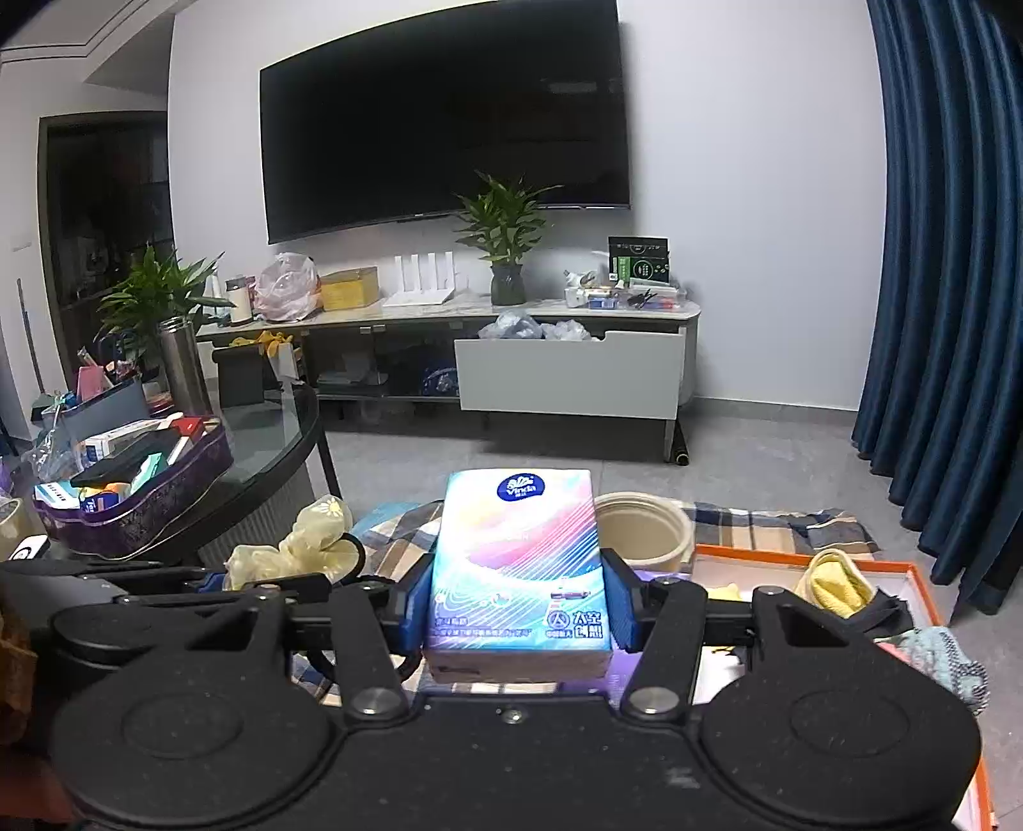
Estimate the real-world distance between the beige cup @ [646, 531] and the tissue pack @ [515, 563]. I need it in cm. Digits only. 27.1
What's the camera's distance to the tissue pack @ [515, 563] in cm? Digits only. 12.6
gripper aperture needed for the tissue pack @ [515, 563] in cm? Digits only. 4.6
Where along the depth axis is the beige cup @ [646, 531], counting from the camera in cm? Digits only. 37.2
